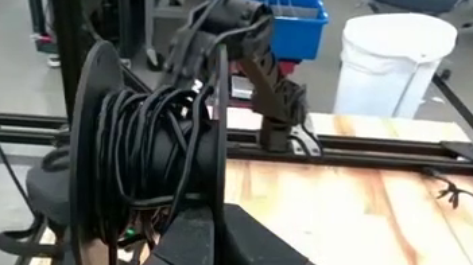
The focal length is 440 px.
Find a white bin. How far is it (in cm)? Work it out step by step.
Position in the image: (394, 54)
Endpoints: (340, 59), (435, 70)
Span in the image = sqrt((435 - 340)**2 + (70 - 59)**2) = 96 px
True span ~ 39.2 cm
Depth = focal length * true span / span in the image = 440 * 39.2 / 96 = 179.7 cm
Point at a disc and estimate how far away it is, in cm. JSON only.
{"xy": [89, 149], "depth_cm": 12.3}
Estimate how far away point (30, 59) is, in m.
2.84
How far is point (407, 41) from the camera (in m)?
1.72
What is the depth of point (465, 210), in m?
0.70
